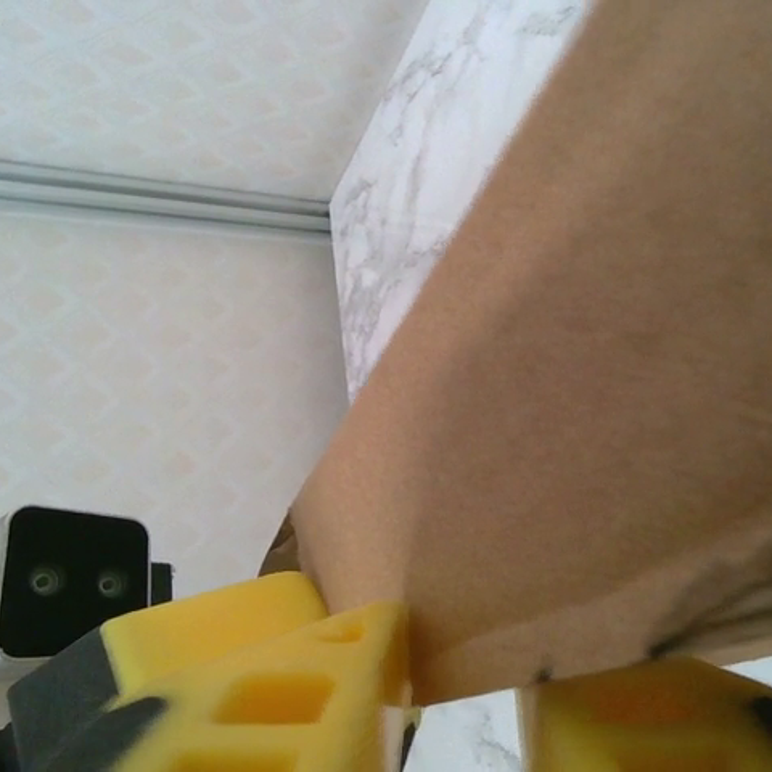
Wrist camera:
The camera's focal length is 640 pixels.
The gap between the jaw tips and the cardboard @ (660, 418) is about 2 in.
